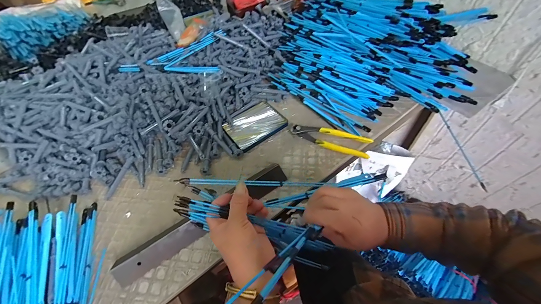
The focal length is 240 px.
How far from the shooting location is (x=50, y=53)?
0.703 metres

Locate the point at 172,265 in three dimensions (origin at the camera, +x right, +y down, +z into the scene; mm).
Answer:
(-160, 184, 382)

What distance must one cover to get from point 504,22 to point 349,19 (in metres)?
0.322

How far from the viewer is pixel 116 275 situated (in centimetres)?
36.3

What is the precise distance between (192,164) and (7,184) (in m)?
0.385

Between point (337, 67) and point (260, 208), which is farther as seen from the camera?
point (337, 67)

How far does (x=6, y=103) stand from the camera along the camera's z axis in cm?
51.4

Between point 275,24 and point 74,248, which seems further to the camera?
point 275,24

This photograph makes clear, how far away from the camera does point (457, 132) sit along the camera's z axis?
723 mm

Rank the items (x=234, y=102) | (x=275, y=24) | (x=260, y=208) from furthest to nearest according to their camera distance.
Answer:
(x=275, y=24) → (x=234, y=102) → (x=260, y=208)

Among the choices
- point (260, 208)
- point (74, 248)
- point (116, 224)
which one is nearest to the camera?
point (260, 208)

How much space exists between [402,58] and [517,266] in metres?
0.439

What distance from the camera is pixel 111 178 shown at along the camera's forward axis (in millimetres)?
480

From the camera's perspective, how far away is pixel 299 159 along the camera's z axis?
1.571 feet

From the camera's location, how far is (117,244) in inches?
16.01

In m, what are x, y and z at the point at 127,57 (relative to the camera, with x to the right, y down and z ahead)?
(-0.364, -0.239, 0.598)

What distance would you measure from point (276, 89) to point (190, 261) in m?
0.422

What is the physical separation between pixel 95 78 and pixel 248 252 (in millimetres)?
557

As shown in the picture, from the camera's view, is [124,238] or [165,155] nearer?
[124,238]

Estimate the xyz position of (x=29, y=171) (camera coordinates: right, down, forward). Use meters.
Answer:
(-0.497, 0.040, 0.485)

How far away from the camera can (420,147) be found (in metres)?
0.885

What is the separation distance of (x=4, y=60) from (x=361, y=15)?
1.021 m

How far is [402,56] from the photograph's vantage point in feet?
1.775
